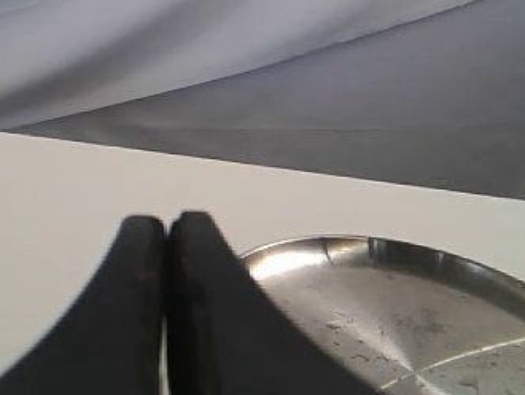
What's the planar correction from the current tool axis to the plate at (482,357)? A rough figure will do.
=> 0.19 m right / 0.25 m down
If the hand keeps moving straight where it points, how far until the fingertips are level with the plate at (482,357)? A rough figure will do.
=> 0.30 m
